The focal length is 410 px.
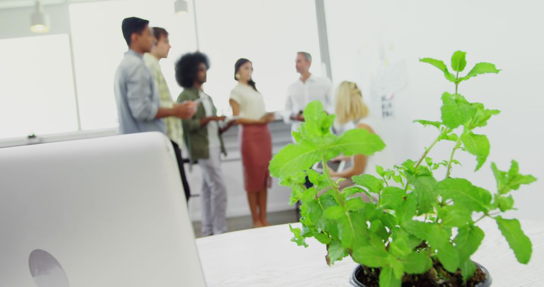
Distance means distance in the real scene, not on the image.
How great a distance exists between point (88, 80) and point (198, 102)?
1906mm

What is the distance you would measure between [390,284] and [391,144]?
331 centimetres

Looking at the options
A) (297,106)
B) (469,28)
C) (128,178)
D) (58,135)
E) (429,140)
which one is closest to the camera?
(128,178)

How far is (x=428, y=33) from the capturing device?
2637 mm

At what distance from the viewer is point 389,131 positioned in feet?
11.6

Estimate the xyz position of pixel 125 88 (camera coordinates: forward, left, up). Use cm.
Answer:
(227, 80, 30)

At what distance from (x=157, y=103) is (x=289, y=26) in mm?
2418

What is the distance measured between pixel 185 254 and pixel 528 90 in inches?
77.5

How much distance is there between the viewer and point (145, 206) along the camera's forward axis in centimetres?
45

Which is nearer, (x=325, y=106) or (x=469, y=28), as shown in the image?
(x=469, y=28)

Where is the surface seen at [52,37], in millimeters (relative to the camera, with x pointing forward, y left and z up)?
(4355, 2318, 1126)

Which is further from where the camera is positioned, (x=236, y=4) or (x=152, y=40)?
(x=236, y=4)

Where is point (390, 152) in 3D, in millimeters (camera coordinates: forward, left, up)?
(2773, -798, -63)

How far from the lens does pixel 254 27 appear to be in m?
4.34

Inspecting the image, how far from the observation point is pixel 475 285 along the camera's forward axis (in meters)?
0.36

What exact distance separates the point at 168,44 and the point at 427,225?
270 cm

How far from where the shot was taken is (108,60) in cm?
430

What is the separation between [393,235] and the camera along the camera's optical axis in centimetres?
36

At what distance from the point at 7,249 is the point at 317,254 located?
0.52m

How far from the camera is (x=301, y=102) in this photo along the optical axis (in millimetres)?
3455

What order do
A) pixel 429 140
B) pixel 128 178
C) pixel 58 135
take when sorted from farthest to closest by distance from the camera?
pixel 58 135
pixel 429 140
pixel 128 178

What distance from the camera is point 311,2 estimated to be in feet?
14.6

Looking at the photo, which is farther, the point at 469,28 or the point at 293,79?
the point at 293,79
